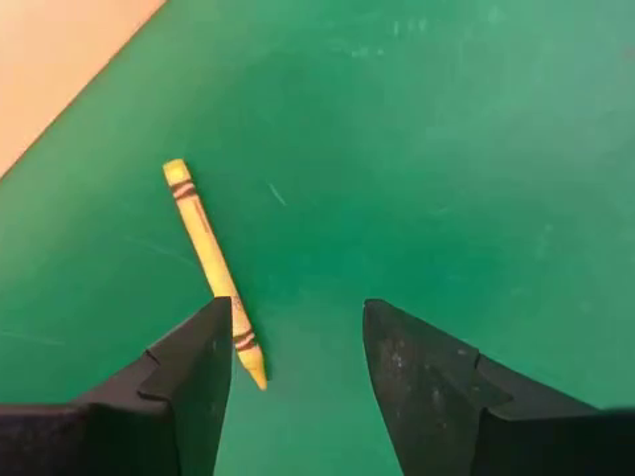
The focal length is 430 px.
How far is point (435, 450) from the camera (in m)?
0.071
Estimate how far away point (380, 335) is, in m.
0.092
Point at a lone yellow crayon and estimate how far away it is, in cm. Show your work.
Position in the image: (214, 270)
Edges: (171, 160), (264, 389)
Size in pixels = √((264 - 171)² + (389 - 160)²) = 247 px
Actual size ≈ 9.4 cm
Depth = focal length · actual size / size in pixels = 430 · 9.4 / 247 = 16.4 cm
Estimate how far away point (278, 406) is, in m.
0.170
